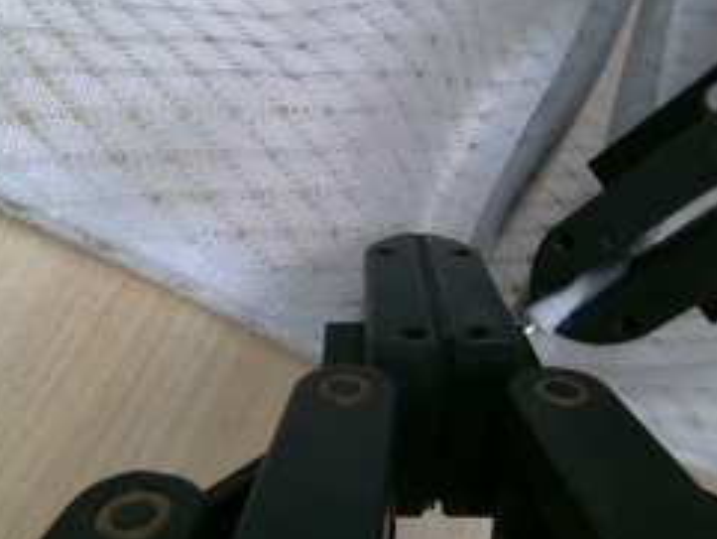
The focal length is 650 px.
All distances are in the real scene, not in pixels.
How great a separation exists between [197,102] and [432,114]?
0.041m

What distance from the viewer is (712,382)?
0.415 feet

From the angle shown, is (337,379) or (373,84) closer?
(337,379)

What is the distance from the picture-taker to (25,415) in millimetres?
92

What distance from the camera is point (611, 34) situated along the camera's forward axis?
134 mm

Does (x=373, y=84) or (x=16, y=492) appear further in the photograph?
(x=373, y=84)

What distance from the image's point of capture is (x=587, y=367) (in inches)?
4.64

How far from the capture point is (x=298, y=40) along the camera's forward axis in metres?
0.112

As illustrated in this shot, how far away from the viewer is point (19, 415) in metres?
0.092

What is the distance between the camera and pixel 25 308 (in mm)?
94

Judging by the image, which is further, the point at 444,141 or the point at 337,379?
the point at 444,141

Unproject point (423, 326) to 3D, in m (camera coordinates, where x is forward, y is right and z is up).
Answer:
(0.067, 0.007, -0.006)

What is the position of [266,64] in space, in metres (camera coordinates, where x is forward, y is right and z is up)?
(0.110, -0.015, 0.034)

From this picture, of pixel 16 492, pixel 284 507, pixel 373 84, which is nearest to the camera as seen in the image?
pixel 284 507

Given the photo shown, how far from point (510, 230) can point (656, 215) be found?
0.031 meters

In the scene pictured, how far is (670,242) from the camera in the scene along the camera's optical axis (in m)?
0.096

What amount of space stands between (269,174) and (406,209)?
2.5 cm

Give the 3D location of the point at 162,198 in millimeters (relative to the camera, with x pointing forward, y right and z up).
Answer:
(102, -30, 11)

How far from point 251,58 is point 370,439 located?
0.075 meters

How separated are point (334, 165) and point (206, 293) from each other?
0.031 meters

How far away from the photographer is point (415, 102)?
11.7 centimetres

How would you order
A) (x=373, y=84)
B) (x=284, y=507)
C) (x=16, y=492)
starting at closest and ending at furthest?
(x=284, y=507)
(x=16, y=492)
(x=373, y=84)

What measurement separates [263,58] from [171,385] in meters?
0.056
